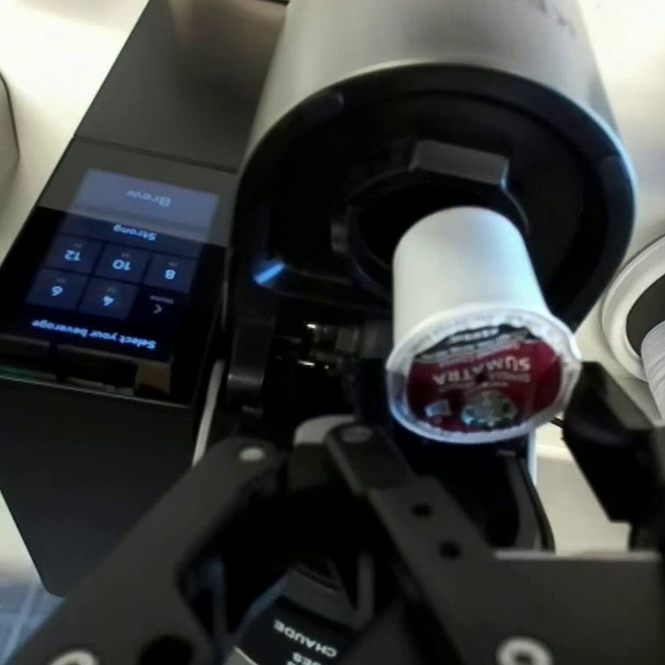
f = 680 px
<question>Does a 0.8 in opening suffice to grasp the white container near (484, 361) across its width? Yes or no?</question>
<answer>no</answer>
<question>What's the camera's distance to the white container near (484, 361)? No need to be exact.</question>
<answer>6 in</answer>
